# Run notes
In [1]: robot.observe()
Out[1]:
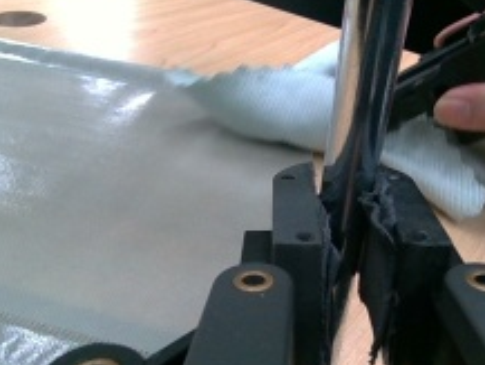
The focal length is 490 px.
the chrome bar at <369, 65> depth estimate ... 8.0 cm
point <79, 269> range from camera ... 22.1 cm
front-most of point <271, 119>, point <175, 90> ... point <271, 119>
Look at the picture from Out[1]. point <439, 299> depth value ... 7.4 cm
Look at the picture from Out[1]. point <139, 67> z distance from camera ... 40.6 cm
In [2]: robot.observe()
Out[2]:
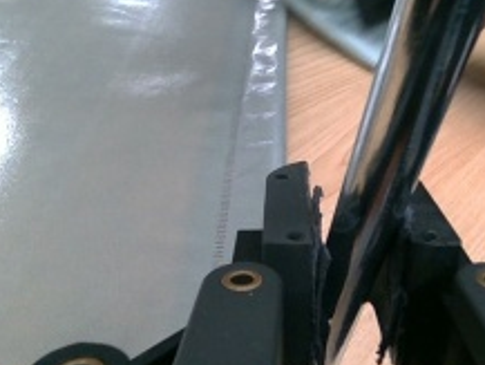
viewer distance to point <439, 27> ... 6.3 cm
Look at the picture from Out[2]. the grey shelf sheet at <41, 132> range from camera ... 24.9 cm
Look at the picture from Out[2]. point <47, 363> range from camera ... 6.2 cm
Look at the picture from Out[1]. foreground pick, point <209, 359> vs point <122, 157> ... point <209, 359>
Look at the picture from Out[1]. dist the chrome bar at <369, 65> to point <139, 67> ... 35.0 cm
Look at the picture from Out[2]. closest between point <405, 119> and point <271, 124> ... point <405, 119>
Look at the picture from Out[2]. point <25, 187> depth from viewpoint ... 22.2 cm
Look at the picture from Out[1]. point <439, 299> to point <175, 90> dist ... 32.9 cm
